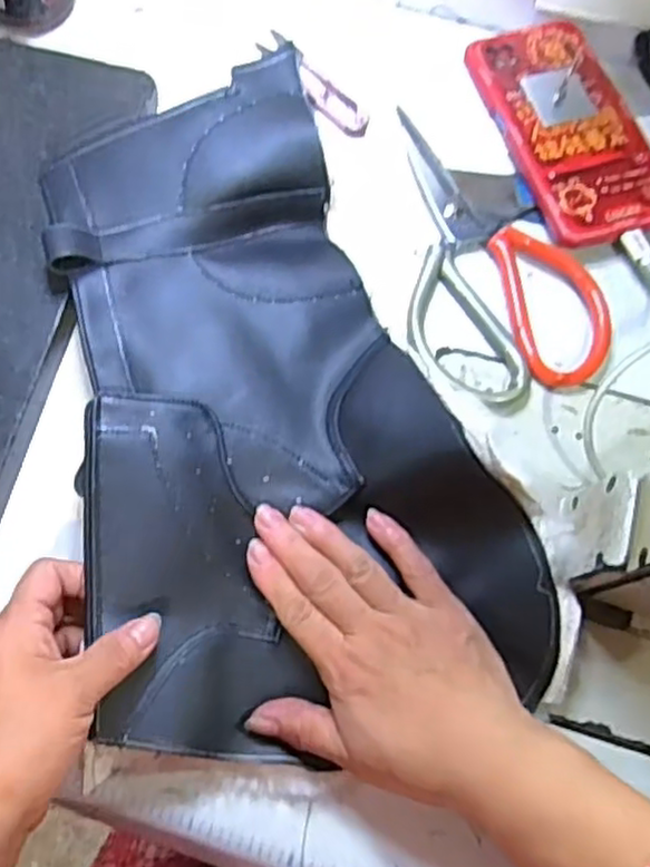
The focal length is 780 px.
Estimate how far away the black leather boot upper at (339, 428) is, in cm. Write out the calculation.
Edges: (289, 49), (289, 762)
Physical span ≈ 36.8 cm
Apparent span = 762 - 49 = 713 px
Distance = focal length × physical span / apparent span = 780 × 36.8 / 713 = 40.3 cm
